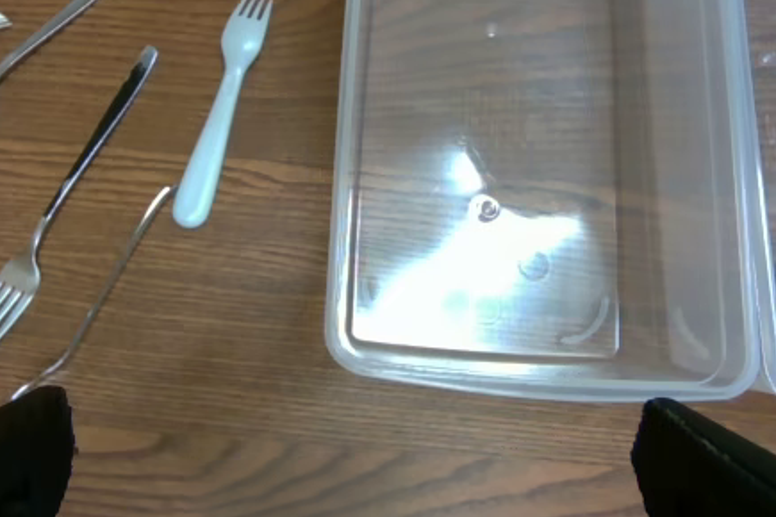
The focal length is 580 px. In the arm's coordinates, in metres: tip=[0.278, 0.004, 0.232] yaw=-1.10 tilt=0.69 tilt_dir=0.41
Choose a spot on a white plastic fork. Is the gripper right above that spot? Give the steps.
White plastic fork: pixel (241, 40)
Going straight down, the gripper lands at: (336, 368)
Offset right in the image: about -0.063 m
Offset up in the image: about 0.201 m
Image right, in the arm's axes = (cos(yaw), sin(yaw)) = (cos(-1.10), sin(-1.10)) = (0.454, -0.891)
Image up, in the arm's axes = (-sin(yaw), cos(yaw)) = (0.891, 0.454)
Move = offset right * image right + offset up * image up = -0.063 * (0.454, -0.891) + 0.201 * (0.891, 0.454) = (0.150, 0.147) m
New position = tip + move = (0.278, 0.004) + (0.150, 0.147) = (0.428, 0.151) m
Distance to move = sqrt(0.150^2 + 0.147^2) = 0.210 m
Lined up (within 0.02 m)? 0.210 >= 0.02, so no
